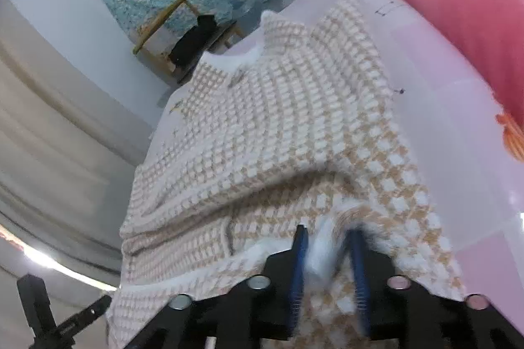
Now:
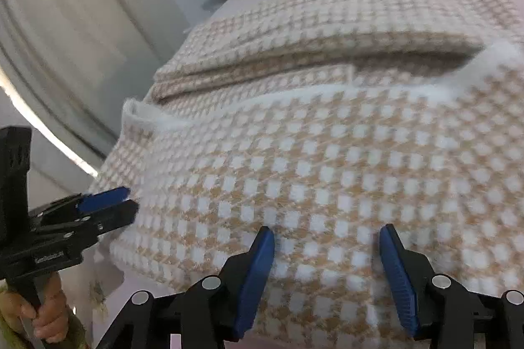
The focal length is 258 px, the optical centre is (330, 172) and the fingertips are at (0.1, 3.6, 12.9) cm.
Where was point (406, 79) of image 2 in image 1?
[271, 215]
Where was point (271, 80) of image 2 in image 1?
[186, 241]
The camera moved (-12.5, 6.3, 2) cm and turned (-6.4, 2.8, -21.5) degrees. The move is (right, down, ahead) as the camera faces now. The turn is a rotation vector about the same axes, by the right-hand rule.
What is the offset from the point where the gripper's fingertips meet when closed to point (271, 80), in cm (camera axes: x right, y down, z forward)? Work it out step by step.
In image 1: (186, 241)
Lens distortion: too large to triangulate
Estimated depth ~ 21.1 cm
Right of the camera ~ -5.2 cm
Down from the camera ~ -8.0 cm
Offset = (right, down, depth) - fingertips = (-5.2, -8.0, 21.1) - (0.1, 3.6, 12.9) = (-5.3, -11.6, 8.2) cm
If I closed now, would that point be between the fingertips? no
